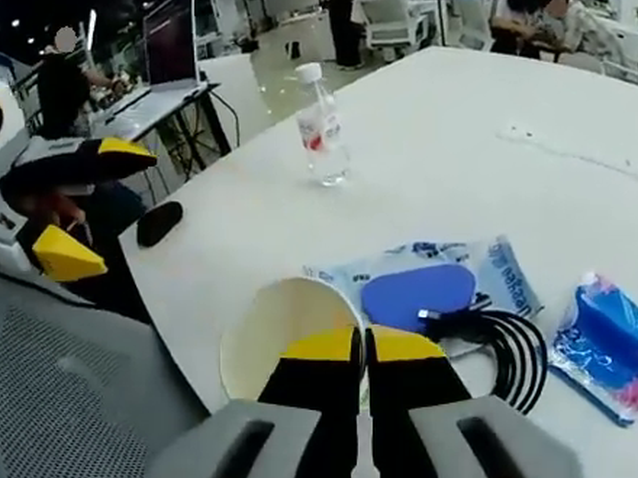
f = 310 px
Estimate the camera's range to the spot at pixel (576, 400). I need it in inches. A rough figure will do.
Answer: Approximately 6 in
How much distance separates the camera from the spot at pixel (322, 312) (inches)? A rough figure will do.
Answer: Approximately 6 in
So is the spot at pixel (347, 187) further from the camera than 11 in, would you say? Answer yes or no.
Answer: Yes
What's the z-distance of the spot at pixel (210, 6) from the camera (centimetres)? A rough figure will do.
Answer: Approximately 417 cm
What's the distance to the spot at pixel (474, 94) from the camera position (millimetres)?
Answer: Approximately 570 mm
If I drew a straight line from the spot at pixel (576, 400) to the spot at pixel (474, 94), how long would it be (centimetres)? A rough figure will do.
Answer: Approximately 64 cm
